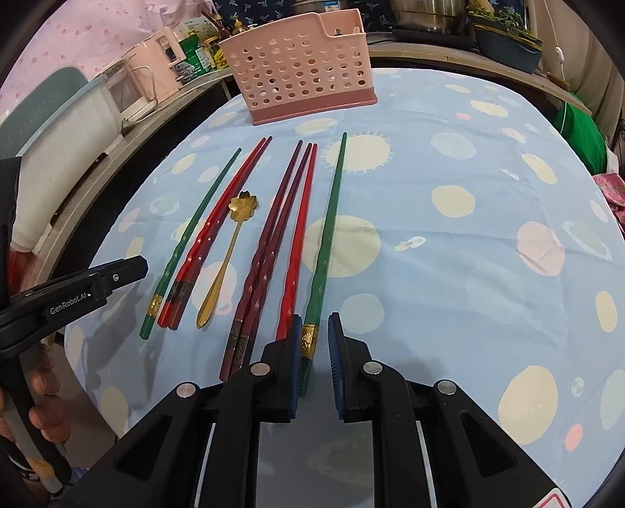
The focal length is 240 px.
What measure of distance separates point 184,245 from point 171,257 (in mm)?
18

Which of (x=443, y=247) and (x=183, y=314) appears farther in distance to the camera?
(x=183, y=314)

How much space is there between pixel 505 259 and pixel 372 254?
0.091 metres

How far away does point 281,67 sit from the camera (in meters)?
0.231

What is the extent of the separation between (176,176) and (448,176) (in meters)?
0.328

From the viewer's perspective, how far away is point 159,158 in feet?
1.624

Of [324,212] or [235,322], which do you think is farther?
[324,212]

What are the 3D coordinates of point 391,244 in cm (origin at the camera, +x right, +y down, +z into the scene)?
(4.9, -1.2, 14.9)

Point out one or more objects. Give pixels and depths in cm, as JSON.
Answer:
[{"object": "green stick", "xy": [326, 242], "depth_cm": 16.1}]

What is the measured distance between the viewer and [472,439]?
45mm

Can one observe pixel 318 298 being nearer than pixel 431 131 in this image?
Yes

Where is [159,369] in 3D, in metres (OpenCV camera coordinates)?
(-0.113, 0.078, 0.138)

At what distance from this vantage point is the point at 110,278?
0.415ft

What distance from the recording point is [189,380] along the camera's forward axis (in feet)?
0.427

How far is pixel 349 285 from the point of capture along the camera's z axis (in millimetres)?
141

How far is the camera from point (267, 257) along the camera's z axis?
0.533 feet

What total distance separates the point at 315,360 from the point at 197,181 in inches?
9.69

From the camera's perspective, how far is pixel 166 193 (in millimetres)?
266
